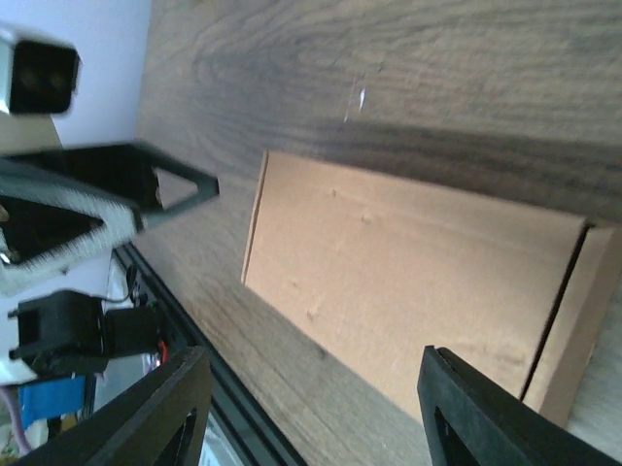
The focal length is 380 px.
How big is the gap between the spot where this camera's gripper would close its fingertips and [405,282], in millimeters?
75

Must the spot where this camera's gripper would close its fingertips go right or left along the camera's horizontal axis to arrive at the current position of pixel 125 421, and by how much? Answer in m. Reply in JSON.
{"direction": "left", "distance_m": 0.030}

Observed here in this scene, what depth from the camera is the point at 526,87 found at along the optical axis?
0.171 metres

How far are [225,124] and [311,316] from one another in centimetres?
25.7

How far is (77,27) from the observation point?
584 millimetres

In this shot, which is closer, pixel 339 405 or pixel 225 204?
pixel 339 405

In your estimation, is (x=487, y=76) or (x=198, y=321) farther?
(x=198, y=321)

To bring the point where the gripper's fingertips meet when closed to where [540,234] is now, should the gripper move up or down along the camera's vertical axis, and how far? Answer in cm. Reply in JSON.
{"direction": "up", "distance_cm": 3.4}

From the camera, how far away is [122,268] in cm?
65.9

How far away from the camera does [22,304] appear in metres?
0.400

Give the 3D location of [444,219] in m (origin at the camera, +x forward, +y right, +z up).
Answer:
(0.145, 0.052, 0.005)

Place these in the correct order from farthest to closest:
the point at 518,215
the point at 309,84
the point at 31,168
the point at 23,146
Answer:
1. the point at 309,84
2. the point at 23,146
3. the point at 31,168
4. the point at 518,215

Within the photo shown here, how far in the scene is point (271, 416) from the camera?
315 mm

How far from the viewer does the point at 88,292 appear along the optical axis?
729mm

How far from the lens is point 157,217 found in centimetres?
26.1

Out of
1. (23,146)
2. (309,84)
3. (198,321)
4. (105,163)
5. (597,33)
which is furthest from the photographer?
(198,321)

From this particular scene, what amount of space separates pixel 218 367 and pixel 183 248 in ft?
0.507

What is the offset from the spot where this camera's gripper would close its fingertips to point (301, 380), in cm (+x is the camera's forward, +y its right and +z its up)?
(19.2, -0.7, -7.7)

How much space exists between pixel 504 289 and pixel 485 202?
31mm

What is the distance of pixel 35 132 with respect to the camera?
0.699 ft

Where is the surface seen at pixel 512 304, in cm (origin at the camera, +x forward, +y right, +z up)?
(12.5, 6.8, -2.4)

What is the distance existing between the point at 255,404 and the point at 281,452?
5.2 centimetres

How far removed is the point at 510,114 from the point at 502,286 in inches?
3.66

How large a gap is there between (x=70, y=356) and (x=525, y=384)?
431 mm

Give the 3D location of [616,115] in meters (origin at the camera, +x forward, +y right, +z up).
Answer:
(0.146, 0.120, 0.046)

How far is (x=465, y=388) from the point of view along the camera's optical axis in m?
0.069
